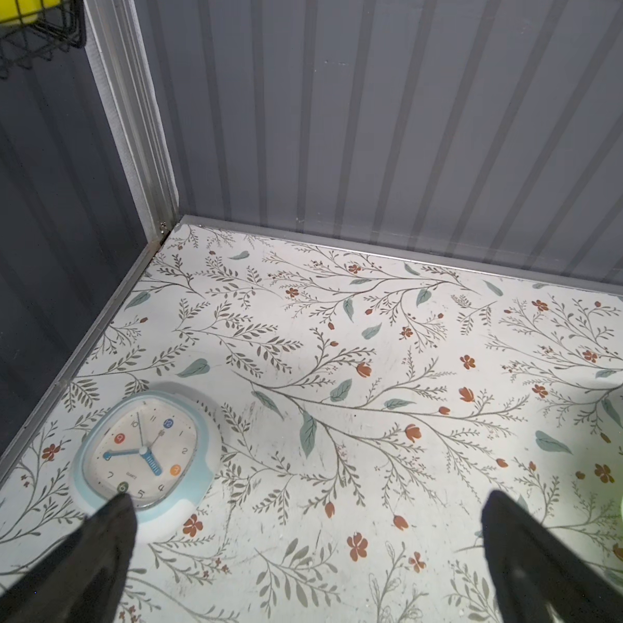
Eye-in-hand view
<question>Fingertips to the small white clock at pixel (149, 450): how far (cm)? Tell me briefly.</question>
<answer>22.1 centimeters from the fingertips.</answer>
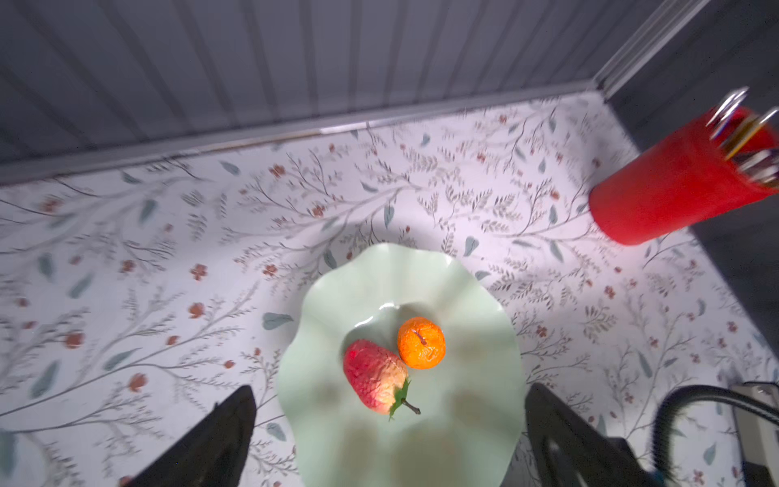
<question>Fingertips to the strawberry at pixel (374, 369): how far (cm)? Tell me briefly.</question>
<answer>17.4 centimeters from the fingertips.</answer>
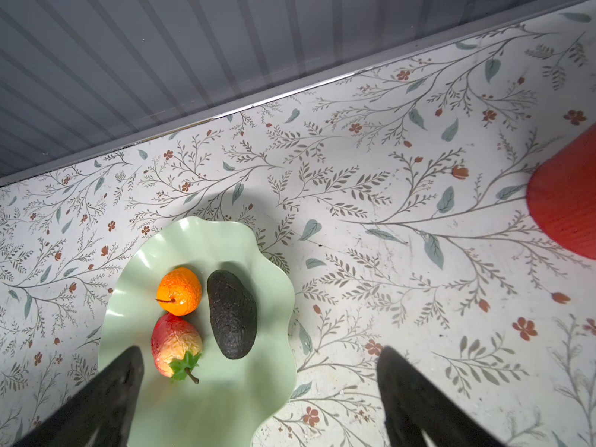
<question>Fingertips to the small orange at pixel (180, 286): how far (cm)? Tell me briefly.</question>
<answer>22.0 centimeters from the fingertips.</answer>
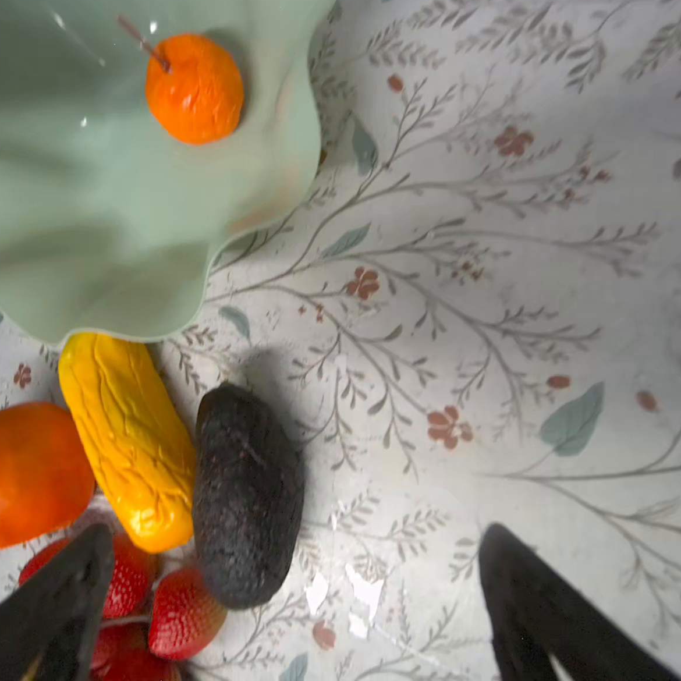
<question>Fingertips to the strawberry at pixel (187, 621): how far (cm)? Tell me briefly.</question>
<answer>13.2 centimeters from the fingertips.</answer>
